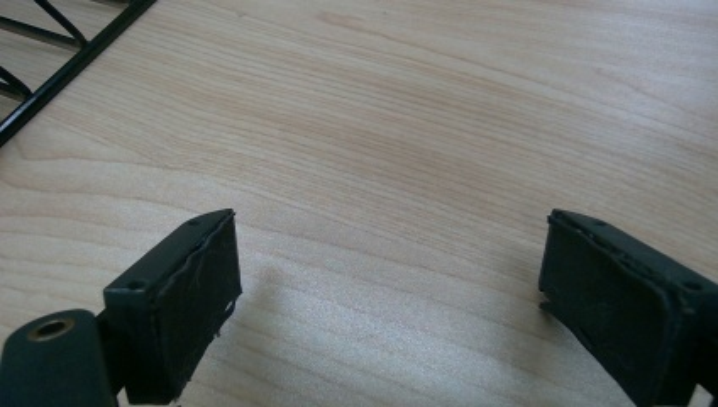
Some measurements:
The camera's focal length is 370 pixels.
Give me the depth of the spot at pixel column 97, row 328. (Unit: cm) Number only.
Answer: 5.6
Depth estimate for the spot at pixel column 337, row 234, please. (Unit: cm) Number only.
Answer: 11.4
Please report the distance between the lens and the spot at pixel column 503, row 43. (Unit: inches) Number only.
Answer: 5.9
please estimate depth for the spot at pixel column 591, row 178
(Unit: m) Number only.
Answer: 0.119
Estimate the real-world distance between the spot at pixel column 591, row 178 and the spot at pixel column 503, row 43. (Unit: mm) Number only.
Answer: 67
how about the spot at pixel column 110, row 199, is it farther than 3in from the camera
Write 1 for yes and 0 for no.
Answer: 1
